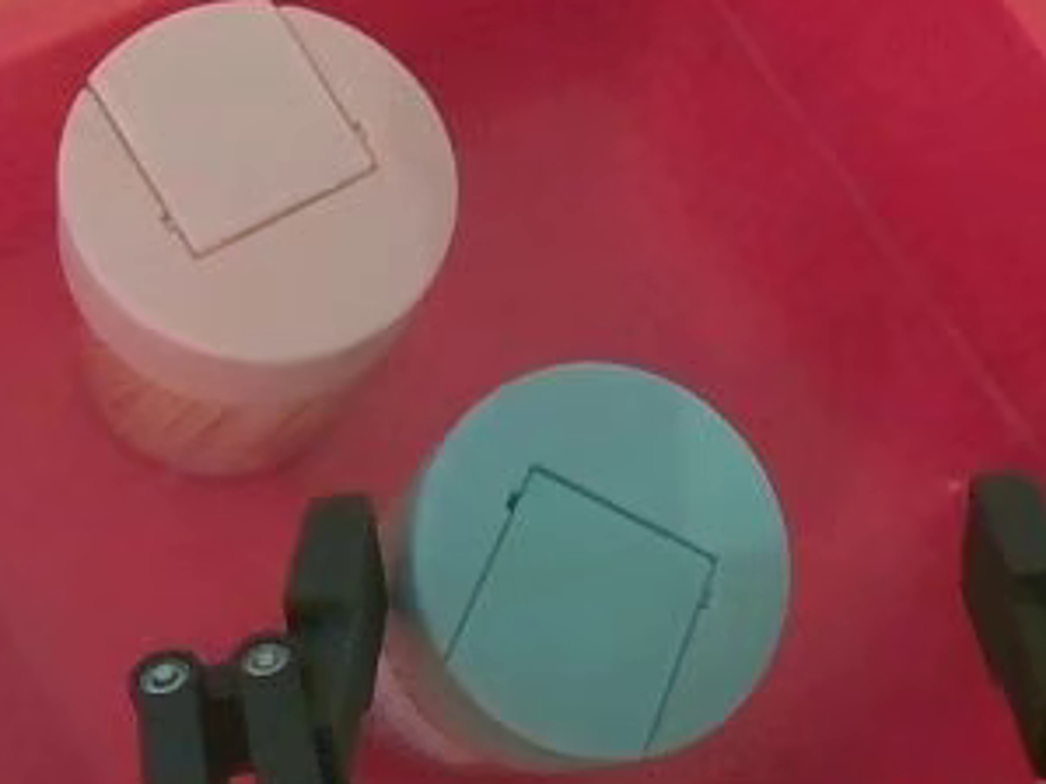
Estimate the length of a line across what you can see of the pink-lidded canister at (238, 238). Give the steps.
Real span ≈ 4.7 cm
Endpoints: (61, 238), (449, 238)
Apparent span = 449 - 61 = 388 px
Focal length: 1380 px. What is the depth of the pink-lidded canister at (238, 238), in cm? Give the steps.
Depth = focal length × real span / apparent span = 1380 × 4.7 / 388 = 16.7 cm
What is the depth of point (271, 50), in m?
0.18
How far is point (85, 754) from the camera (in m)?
0.22
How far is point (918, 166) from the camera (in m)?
0.28
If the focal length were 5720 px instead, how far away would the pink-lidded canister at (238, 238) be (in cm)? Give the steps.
Depth = focal length × real span / apparent span = 5720 × 4.7 / 388 = 69.3 cm
